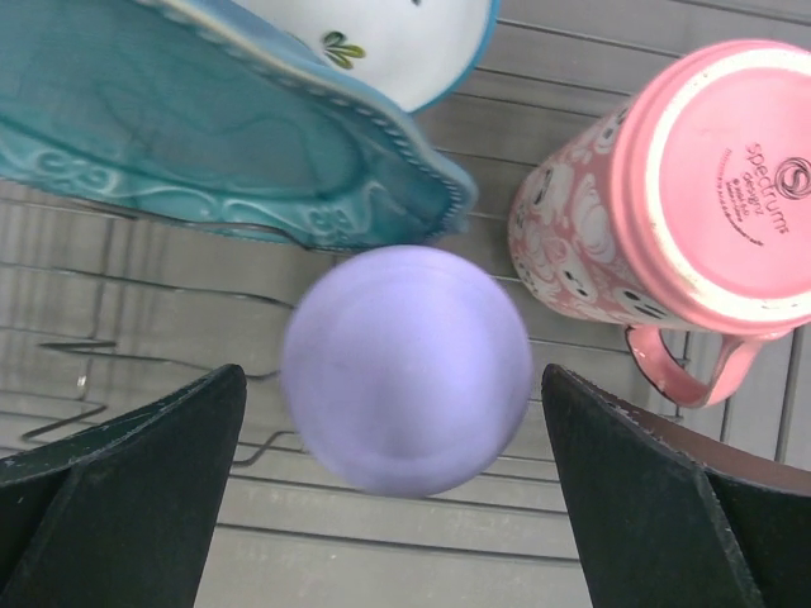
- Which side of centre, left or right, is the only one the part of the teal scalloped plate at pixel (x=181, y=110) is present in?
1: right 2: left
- 2
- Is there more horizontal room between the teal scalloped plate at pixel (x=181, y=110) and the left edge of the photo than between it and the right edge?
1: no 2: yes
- 1
